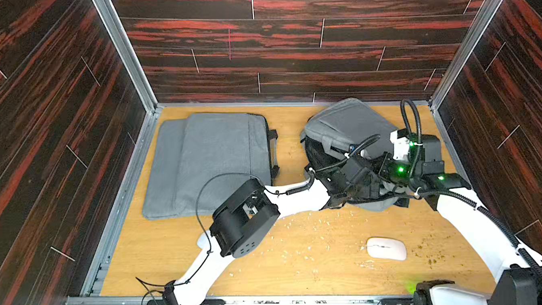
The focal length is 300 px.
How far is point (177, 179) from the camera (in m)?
0.946
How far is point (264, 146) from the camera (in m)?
1.034
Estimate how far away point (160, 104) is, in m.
1.269
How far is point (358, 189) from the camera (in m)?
0.787
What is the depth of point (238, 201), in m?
0.563
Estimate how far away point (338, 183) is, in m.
0.744
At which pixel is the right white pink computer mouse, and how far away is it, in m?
(389, 248), 0.839 m
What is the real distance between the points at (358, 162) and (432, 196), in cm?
18.0
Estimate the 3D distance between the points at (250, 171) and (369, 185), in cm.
37.1
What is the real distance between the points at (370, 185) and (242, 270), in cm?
42.6
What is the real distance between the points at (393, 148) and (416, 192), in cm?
17.4
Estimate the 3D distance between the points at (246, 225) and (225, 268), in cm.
13.6
